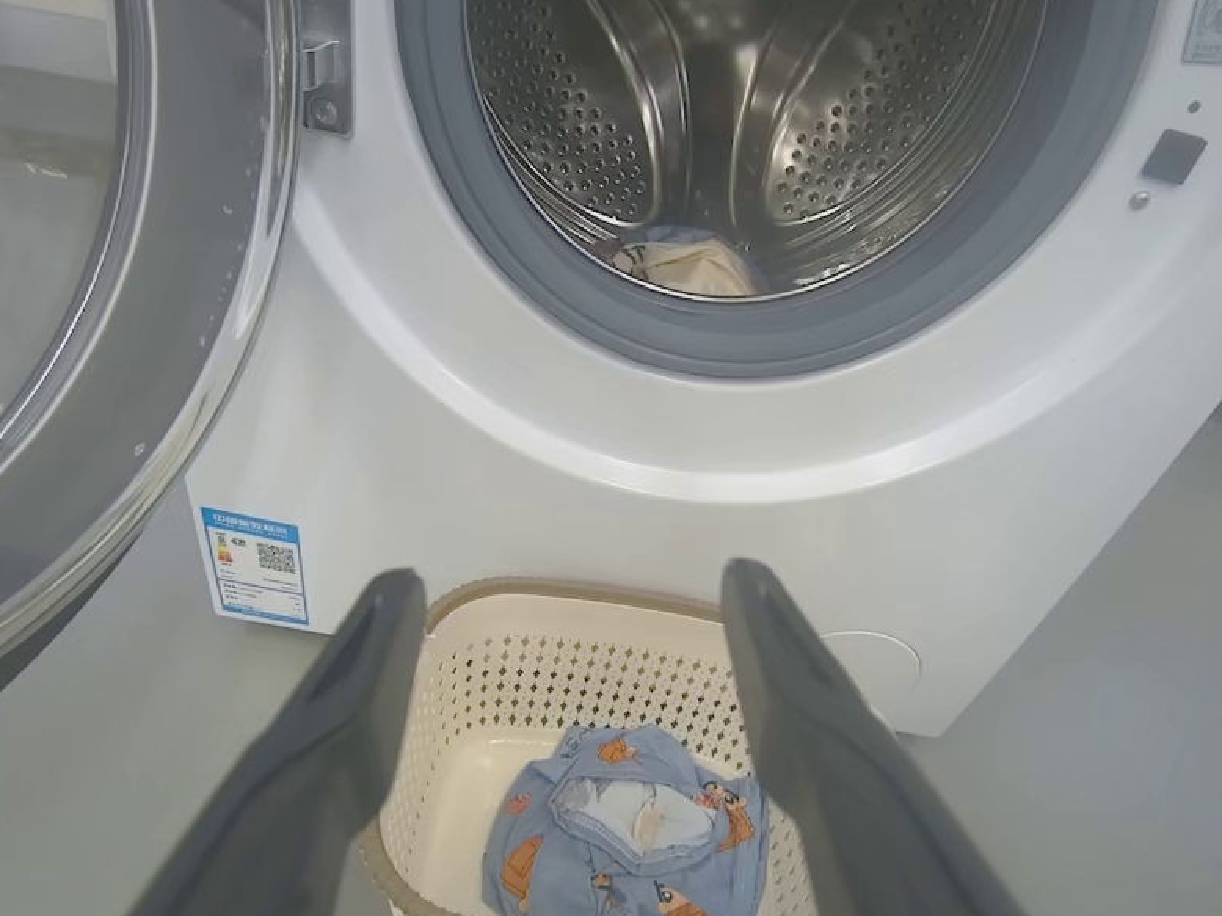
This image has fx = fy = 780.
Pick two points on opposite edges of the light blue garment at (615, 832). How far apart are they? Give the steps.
Physical size ≈ 18.1 cm
Opposite edges: (498, 816), (765, 854)
Apparent size = √((765 - 498)² + (854 - 816)²) = 270 px
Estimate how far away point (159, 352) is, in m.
0.23
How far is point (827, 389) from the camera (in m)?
0.44
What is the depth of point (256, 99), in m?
0.22
